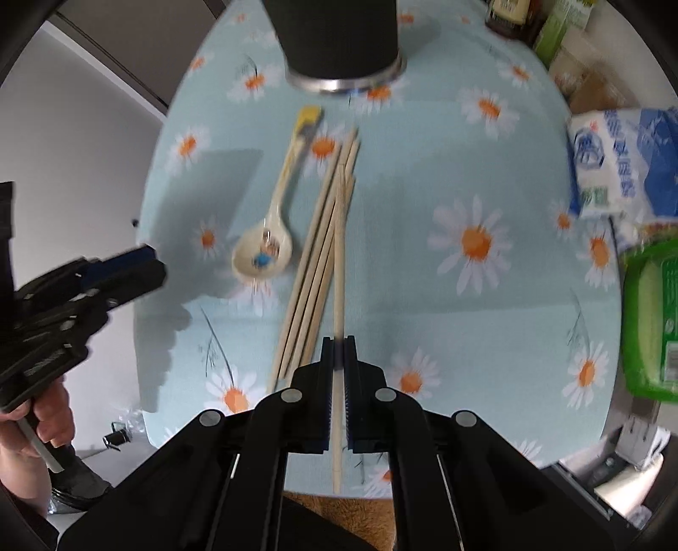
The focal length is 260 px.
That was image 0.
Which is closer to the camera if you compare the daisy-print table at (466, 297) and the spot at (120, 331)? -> The daisy-print table at (466, 297) is closer.
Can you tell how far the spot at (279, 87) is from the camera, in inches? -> That's 7.6 inches.
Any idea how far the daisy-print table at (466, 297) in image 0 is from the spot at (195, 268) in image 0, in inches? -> I get 7.9 inches.
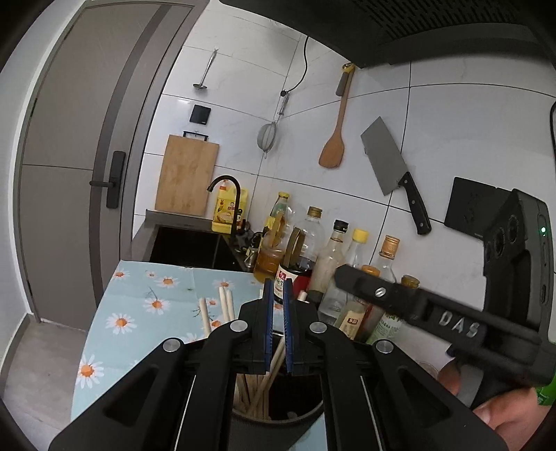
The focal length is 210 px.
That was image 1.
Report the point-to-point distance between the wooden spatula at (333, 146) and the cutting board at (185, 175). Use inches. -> Looks like 27.2 inches.
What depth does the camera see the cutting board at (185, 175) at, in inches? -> It's roughly 36.3 inches from the lens.
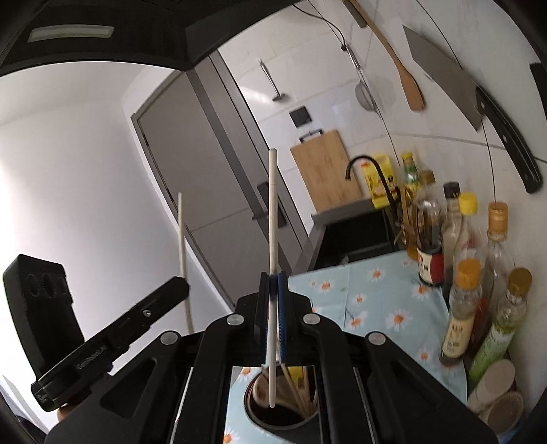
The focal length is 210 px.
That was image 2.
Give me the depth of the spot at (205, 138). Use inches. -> Depth: 47.0 inches.
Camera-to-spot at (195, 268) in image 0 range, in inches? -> Looks like 7.4 inches.
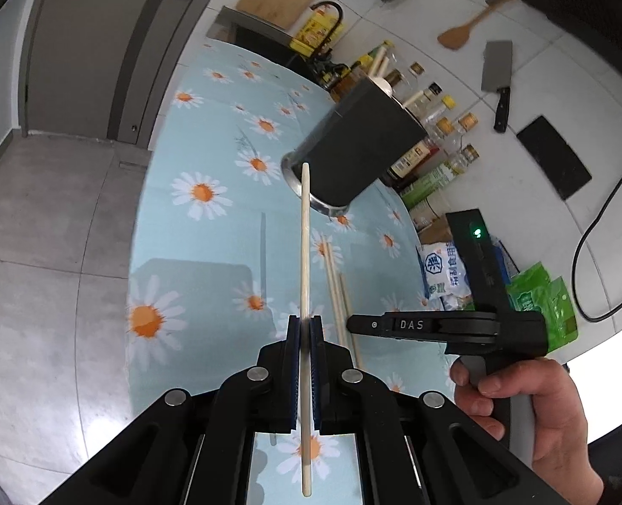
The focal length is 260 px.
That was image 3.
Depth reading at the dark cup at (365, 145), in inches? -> Roughly 10.6 inches.
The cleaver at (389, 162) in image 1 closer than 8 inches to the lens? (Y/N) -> N
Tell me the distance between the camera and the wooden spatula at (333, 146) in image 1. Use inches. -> 22.5 inches or so.
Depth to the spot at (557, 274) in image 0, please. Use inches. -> That's 5.5 inches.
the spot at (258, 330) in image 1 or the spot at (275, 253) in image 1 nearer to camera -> The spot at (258, 330) in image 1 is closest.
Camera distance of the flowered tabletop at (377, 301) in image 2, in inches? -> Its depth is about 17.2 inches.
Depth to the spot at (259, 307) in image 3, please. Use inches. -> I'd say 8.4 inches.
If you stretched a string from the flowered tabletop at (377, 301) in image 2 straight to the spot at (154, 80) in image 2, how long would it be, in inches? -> Roughly 70.1 inches.
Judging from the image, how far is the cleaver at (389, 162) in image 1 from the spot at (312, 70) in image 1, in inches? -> Estimated: 26.4 inches.
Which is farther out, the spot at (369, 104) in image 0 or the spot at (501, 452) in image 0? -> I think the spot at (369, 104) in image 0.
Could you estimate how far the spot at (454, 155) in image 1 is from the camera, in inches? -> Maybe 10.7 inches.
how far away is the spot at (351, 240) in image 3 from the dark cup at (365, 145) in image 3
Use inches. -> It comes to 5.1 inches.
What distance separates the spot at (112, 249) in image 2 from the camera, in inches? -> Approximately 42.2 inches.
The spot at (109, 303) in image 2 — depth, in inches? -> The camera is 37.1 inches from the spot at (109, 303) in image 2.
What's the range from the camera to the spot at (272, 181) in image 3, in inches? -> 12.2 inches from the camera.
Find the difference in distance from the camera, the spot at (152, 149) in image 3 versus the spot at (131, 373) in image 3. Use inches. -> About 43.3 inches further away.
